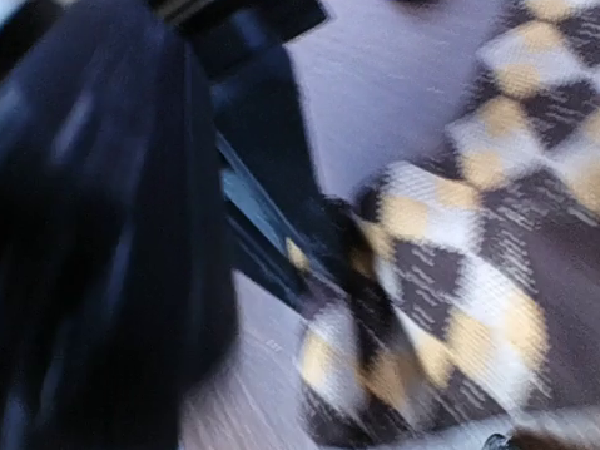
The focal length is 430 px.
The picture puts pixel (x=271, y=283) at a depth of 0.12 m.
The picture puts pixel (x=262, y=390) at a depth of 0.16 m.
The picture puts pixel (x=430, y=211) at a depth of 0.12 m.
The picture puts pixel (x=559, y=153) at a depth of 0.10 m.
